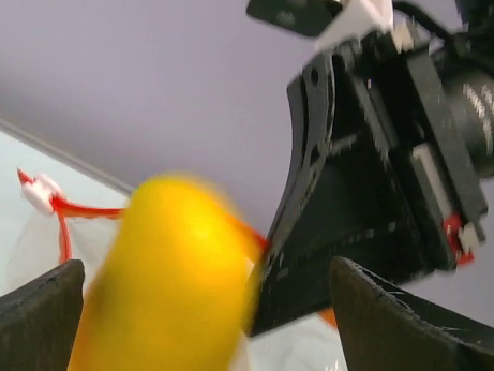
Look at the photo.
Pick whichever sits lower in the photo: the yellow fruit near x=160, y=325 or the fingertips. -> The yellow fruit near x=160, y=325.
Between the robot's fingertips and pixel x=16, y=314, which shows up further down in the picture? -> Pixel x=16, y=314.
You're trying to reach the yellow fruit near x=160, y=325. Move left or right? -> Left.
